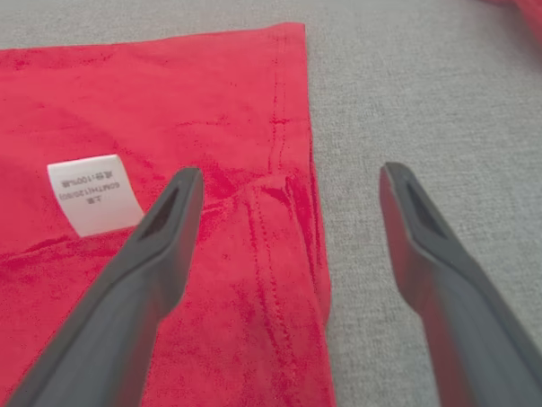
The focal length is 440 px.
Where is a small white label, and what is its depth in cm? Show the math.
Pixel: (88, 181)
Edges: (59, 202), (130, 187)
Size in the image = √((130 − 59)² + (202 − 187)²) = 73 px
Real size ≈ 2.5 cm
Depth = focal length × real size / size in the image = 440 × 2.5 / 73 = 15.1 cm
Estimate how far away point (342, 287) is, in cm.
15.9
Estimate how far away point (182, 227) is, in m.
0.088
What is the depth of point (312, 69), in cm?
25.0
